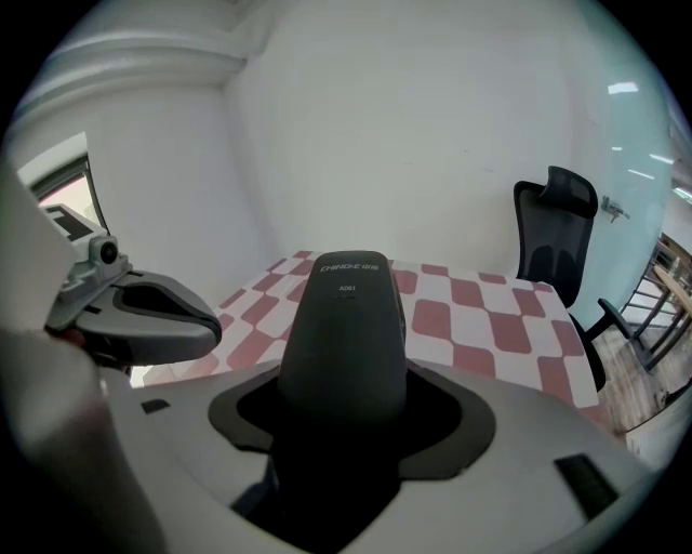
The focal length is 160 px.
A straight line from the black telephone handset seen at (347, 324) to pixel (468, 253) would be 101 cm long.
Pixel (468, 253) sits 80 cm from the camera.
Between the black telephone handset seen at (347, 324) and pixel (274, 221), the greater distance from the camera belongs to pixel (274, 221).
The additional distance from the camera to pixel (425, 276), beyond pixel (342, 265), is 25 cm.
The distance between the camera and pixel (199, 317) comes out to 9 cm.
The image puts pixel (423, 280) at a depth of 34 cm.
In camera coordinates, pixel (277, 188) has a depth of 105 cm.
